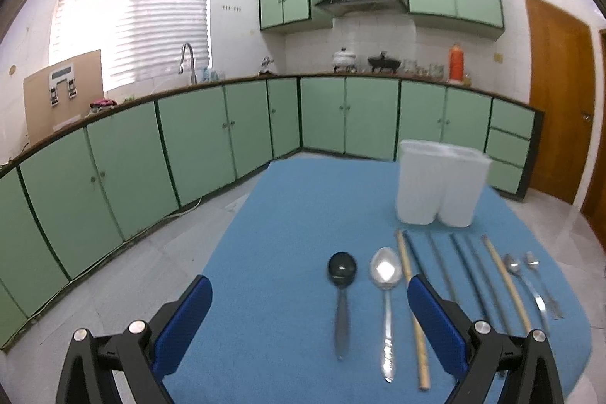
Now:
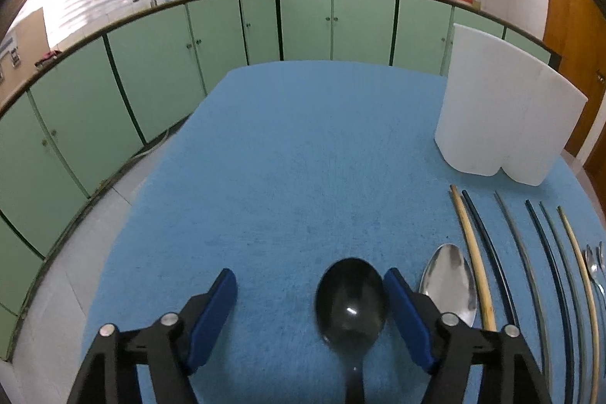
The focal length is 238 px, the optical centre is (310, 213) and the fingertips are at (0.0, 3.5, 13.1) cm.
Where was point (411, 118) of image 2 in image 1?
[383, 196]
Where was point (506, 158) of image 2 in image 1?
[437, 212]
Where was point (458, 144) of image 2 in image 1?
[405, 207]
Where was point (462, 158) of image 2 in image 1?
[408, 215]
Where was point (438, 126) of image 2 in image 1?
[397, 199]
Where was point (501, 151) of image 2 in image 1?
[430, 208]
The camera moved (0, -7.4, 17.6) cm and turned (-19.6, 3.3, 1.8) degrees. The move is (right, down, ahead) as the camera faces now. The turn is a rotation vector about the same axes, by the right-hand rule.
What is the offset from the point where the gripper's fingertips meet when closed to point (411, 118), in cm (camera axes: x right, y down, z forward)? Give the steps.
In image 1: (383, 196)
Lens distortion: too large to triangulate
Estimated depth ≈ 23.5 cm
Right of the camera ≈ 11.4 cm
Down from the camera ≈ -10.6 cm
Offset = (right, down, depth) - fingertips = (11.4, -10.6, 23.5) - (0.0, 3.5, 13.1) = (11.4, -14.1, 10.4) cm
If I closed now, would that point be between the fingertips? no
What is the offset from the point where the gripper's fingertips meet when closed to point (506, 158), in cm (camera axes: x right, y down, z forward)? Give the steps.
In image 1: (437, 212)
Lens distortion: too large to triangulate
Estimated depth ≈ 16.3 cm
Right of the camera ≈ 18.5 cm
Down from the camera ≈ -5.1 cm
Offset = (right, down, depth) - fingertips = (18.5, -5.1, 16.3) - (0.0, 3.5, 13.1) = (18.5, -8.6, 3.2) cm
If I closed now, would that point be between the fingertips? no
